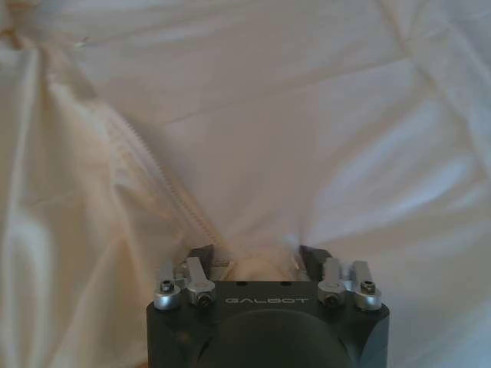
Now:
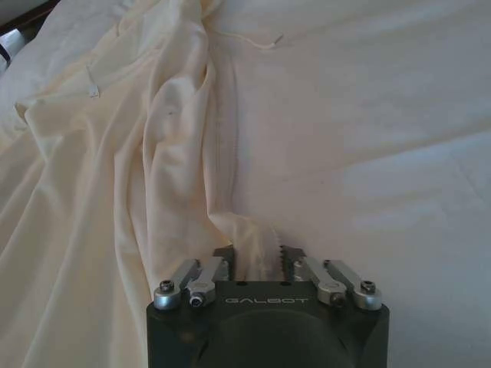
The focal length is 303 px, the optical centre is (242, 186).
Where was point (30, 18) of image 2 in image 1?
out of view
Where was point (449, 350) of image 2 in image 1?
[159, 256]
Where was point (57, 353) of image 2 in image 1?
out of view
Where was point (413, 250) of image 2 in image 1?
[151, 194]
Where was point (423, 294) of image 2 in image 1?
[151, 223]
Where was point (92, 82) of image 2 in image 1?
out of view
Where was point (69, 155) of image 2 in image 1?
out of view
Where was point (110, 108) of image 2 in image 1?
out of view
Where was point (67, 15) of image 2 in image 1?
out of view
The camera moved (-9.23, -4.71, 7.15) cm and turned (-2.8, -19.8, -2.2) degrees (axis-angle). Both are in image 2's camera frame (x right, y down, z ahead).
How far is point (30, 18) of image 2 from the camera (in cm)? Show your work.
Match in image 1: out of view, so can't triangulate
Depth ≈ 277.0 cm
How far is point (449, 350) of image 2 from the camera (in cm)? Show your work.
Match in image 1: (159, 256)
Lens distortion: small
Without the rotation = (159, 256) rotated by (2.8, 19.8, 2.2) degrees = (264, 237)
Shift in x = 264 - 449 = -185 px
Pixels from centre = 264 - 242 = 22 px
Depth = (focal length × move right - pixels from centre × move ahead) / shift = (303 × (-9.23) - 22 × 7.15) / (-185) = (-2796.69 - 157.3) / (-185) = -2953.99 / (-185) = 16.0 cm
